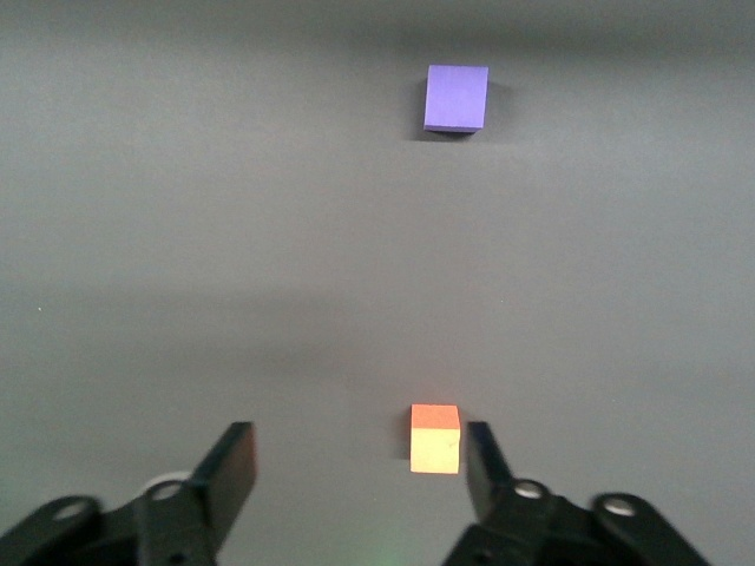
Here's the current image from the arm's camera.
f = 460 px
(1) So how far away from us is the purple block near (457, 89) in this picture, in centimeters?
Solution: 47.4 cm, roughly.
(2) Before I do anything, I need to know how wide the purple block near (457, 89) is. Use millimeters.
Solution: Roughly 62 mm.
